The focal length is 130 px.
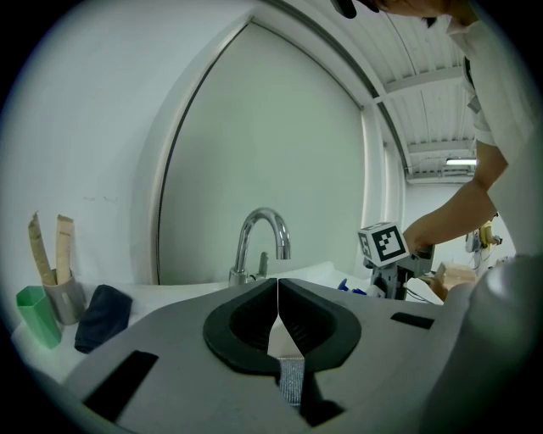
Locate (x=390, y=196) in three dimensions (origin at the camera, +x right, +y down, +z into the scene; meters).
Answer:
(1.903, -0.328, 1.673)

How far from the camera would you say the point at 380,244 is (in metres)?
0.182

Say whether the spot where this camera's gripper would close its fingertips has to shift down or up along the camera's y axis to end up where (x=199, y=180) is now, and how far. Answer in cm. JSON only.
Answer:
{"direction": "up", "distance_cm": 17.9}

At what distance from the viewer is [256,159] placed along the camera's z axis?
1.679 feet

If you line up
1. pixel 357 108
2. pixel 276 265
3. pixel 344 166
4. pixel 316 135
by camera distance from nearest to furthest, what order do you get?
pixel 276 265
pixel 316 135
pixel 344 166
pixel 357 108

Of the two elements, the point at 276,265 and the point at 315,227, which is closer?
the point at 276,265

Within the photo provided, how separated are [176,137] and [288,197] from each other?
20.49 inches

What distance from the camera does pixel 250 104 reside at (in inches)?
18.64

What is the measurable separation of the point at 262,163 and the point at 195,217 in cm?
34.4

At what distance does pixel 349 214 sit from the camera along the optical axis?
3.158ft

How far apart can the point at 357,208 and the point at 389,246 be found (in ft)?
3.444

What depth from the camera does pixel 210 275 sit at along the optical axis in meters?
0.434

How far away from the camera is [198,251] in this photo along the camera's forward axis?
409 millimetres

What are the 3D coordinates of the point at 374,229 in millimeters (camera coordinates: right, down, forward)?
(179, 24, 196)

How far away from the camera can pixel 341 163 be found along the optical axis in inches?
34.34

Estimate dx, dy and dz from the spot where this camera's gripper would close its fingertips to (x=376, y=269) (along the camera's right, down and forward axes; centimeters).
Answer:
(20.9, 6.2, 11.0)

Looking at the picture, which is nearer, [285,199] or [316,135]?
[285,199]

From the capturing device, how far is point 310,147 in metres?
0.684

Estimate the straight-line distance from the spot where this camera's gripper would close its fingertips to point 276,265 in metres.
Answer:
0.517

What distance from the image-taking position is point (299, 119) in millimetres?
633

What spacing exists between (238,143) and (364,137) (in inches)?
59.35

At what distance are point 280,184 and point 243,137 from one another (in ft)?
0.846

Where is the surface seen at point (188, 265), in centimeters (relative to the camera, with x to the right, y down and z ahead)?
(-30.6, 17.7, 39.1)

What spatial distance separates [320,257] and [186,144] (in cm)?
89.5

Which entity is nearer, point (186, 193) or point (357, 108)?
point (186, 193)

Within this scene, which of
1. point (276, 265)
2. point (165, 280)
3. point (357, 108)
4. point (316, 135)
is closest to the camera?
point (165, 280)

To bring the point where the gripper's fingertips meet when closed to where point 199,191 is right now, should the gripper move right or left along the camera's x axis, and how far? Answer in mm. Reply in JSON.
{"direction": "left", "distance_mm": 267}
